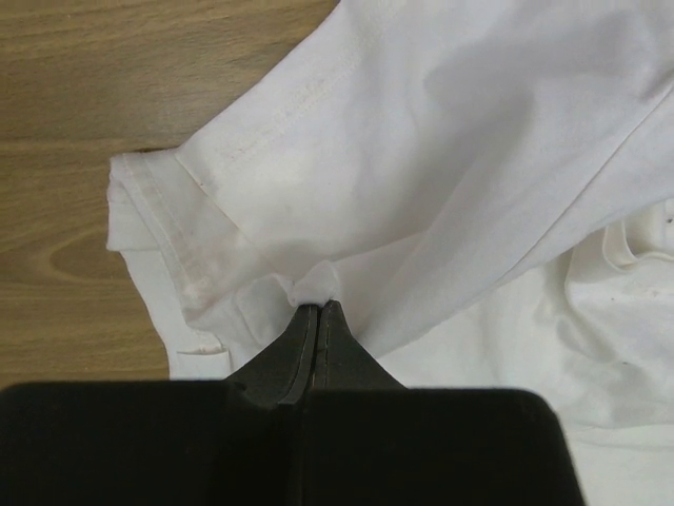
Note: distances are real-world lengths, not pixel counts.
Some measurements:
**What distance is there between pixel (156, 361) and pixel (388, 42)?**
19.0 cm

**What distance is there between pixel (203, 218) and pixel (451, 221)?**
10.7 cm

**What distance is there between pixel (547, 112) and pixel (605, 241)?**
6.2 cm

